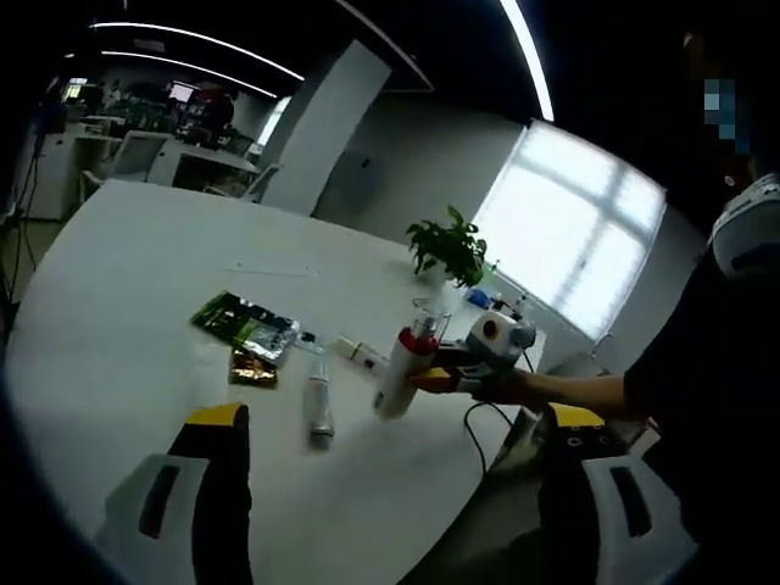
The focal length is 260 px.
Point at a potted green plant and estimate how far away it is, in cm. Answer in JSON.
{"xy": [451, 249], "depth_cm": 105.0}
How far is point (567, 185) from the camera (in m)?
2.024
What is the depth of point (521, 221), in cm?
232.6
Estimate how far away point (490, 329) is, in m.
0.334
